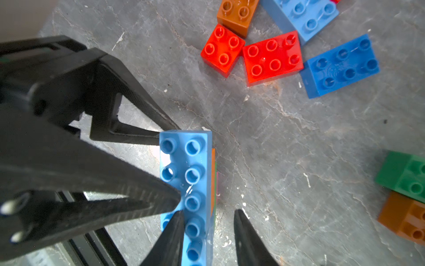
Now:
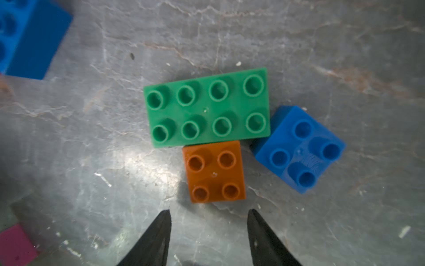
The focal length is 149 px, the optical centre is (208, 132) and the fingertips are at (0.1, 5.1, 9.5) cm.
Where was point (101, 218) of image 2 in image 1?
[286, 203]
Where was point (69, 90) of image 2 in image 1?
[324, 115]
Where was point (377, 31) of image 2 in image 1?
out of view
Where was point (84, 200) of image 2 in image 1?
[281, 185]
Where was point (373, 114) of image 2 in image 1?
out of view
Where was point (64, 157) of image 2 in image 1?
[287, 151]
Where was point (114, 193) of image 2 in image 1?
[309, 193]
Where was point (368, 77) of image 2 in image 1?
out of view
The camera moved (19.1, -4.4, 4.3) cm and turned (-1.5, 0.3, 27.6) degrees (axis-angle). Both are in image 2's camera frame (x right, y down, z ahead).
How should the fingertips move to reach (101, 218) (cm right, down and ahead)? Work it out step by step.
Same point in image 1: (286, 203)
Lens distortion: small
Without the rotation = (286, 203) rotated by (1.5, -0.3, -27.6) degrees = (307, 155)
Shift in x = 307 - 101 = 206 px
Pixels from centre = 307 - 208 = 99 px
Depth = (focal length * move right - pixels from centre * move ahead) / shift = (149 * 19.1 - 99 * 4.3) / 206 = (2845.9 - 425.7) / 206 = 2420.2 / 206 = 11.7 cm
Right of the camera ≈ -8.4 cm
Down from the camera ≈ 6.3 cm
Offset = (right, down, depth) - fingertips = (-8.4, 6.3, 11.7) - (0.1, 5.1, 9.5) = (-8.5, 1.2, 2.2) cm
Between the fingers? no
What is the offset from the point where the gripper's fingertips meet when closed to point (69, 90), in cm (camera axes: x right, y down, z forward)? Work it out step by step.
Same point in image 1: (324, 115)
Lens distortion: small
Without the rotation = (324, 115) rotated by (1.5, -0.3, -27.6) degrees = (302, 59)
Shift in x = 302 - 69 = 233 px
Pixels from centre = 302 - 208 = 94 px
Depth = (focal length * move right - pixels from centre * move ahead) / shift = (149 * 19.1 - 94 * 4.3) / 233 = (2845.9 - 404.2) / 233 = 2441.7 / 233 = 10.5 cm
Right of the camera ≈ -9.9 cm
Down from the camera ≈ -2.8 cm
Offset = (right, down, depth) - fingertips = (-9.9, -2.8, 10.5) - (0.1, 5.1, 9.5) = (-10.0, -7.9, 1.0) cm
Between the fingers? no
